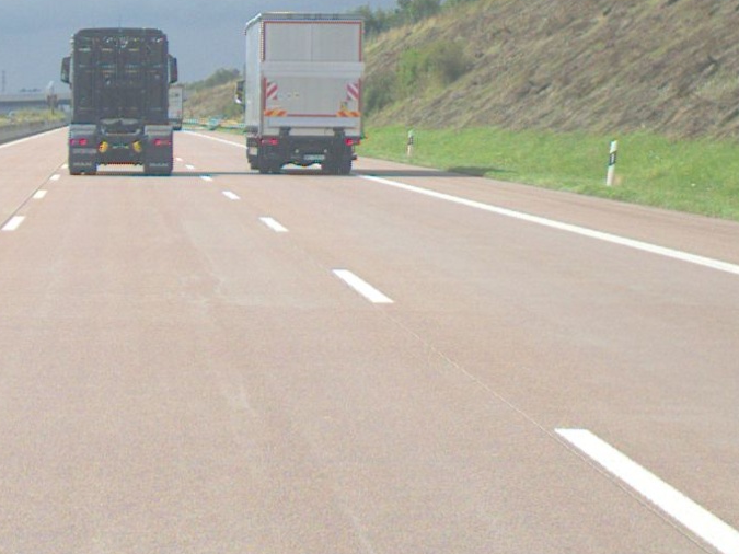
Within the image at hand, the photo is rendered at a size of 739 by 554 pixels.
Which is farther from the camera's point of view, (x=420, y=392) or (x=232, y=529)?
(x=420, y=392)

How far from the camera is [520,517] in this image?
14.2 metres

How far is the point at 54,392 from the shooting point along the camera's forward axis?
1970 centimetres

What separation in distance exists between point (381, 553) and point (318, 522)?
0.90 metres

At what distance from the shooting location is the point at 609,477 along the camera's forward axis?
15.6 m

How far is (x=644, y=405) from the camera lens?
19553 mm

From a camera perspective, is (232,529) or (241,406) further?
(241,406)

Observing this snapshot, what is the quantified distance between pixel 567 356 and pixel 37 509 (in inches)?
368

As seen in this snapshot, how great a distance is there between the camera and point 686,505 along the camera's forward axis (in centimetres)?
1458

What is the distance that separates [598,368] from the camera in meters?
22.1

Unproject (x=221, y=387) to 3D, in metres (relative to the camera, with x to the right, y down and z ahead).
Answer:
(-0.80, 0.60, 20.41)

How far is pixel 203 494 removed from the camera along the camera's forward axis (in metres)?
14.8

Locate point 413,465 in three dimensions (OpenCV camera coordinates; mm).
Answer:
(187, 802, 16160)

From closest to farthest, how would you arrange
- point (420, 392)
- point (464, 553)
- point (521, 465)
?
point (464, 553), point (521, 465), point (420, 392)

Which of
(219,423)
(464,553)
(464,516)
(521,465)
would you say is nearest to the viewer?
(464,553)

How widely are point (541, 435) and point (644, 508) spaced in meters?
3.11

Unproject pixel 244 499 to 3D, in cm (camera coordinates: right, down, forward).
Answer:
(-49, 86, 1463)

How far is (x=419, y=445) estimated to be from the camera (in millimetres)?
17111

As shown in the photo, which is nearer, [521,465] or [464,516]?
[464,516]

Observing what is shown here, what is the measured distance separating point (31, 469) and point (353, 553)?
10.0 ft

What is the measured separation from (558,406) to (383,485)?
4.11 m

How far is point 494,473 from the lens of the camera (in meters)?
15.8

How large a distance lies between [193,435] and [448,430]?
132cm
